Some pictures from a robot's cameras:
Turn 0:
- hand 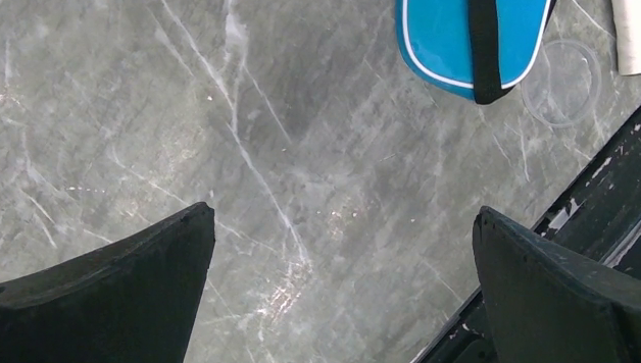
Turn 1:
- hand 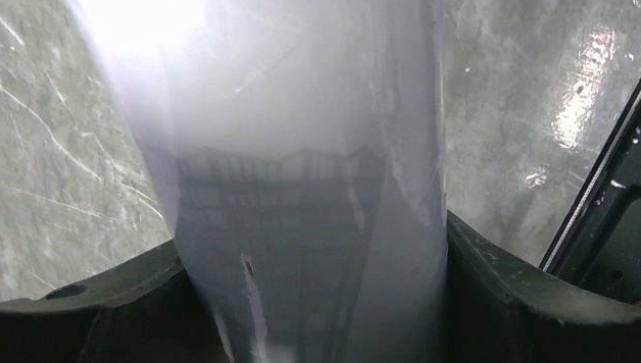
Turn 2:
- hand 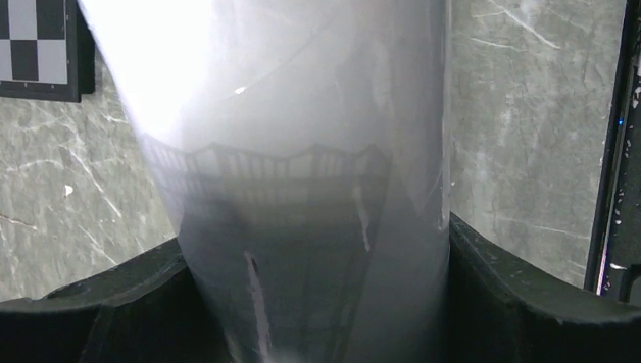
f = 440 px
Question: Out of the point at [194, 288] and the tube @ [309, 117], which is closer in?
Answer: The tube @ [309, 117]

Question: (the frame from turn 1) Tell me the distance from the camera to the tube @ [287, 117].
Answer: Around 6.1 cm

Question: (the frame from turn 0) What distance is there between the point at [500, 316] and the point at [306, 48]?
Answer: Around 22.1 cm

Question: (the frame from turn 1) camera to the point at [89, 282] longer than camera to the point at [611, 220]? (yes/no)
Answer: No

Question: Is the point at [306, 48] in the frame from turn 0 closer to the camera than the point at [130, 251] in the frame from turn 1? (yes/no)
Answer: Yes

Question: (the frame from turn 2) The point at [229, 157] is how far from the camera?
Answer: Around 7.2 cm

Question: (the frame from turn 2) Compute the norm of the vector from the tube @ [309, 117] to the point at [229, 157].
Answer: Around 1.5 cm

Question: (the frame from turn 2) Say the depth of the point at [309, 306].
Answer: Around 8.6 cm

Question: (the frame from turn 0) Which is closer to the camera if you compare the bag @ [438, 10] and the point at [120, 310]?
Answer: The point at [120, 310]

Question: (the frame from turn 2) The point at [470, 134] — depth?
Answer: Around 25.9 cm

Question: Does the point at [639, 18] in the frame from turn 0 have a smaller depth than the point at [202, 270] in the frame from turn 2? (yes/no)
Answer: No

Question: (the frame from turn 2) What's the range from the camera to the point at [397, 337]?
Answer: Around 9.4 cm

